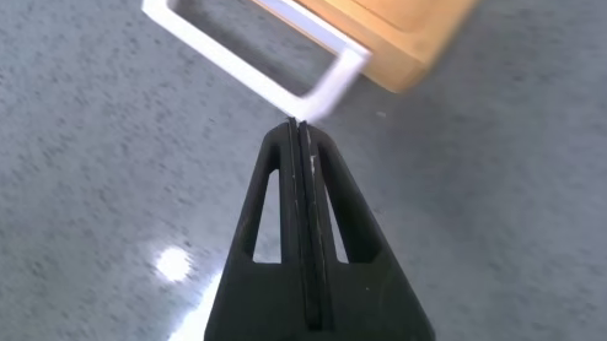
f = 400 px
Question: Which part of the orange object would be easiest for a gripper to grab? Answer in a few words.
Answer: The white bar of its handle.

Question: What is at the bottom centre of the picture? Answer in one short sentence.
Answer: It is a black gripper with its fingers pointing up the picture.

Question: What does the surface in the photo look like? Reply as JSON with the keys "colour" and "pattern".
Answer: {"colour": "grey", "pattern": "speckled"}

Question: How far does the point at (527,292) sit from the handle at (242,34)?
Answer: 266 millimeters.

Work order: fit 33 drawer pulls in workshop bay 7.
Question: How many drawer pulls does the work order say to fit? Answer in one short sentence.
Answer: The work order says to fit 33 drawer pulls.

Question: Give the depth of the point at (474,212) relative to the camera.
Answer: 285 millimeters.

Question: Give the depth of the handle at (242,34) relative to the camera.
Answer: 291 millimeters.

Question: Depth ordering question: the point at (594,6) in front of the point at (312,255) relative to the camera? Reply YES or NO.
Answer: NO.

